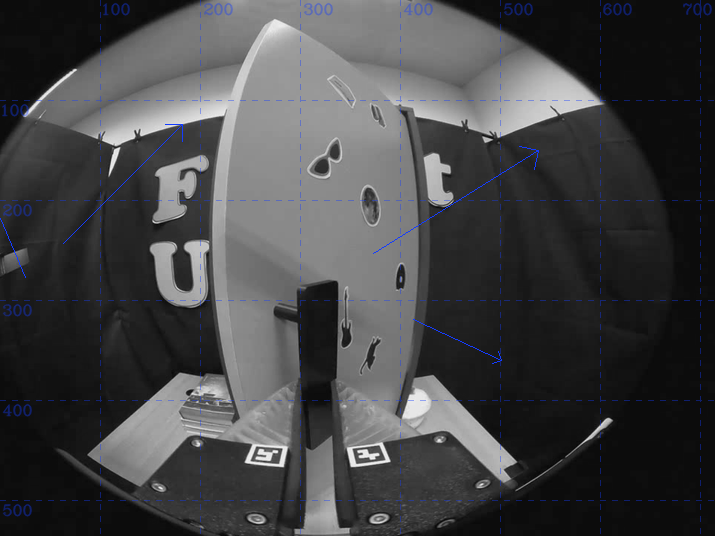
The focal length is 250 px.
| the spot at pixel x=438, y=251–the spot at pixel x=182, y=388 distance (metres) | 0.512 |
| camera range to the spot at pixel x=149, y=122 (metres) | 0.317 |
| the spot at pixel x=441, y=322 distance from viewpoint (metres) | 0.402 |
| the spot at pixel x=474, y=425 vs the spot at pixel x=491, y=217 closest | spot at pixel x=474, y=425 |
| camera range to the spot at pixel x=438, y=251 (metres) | 0.388 |
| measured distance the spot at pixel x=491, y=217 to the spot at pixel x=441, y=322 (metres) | 0.246 |
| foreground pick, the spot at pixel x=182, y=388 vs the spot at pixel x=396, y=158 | spot at pixel x=396, y=158 |
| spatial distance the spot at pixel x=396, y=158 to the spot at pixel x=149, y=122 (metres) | 0.677 |
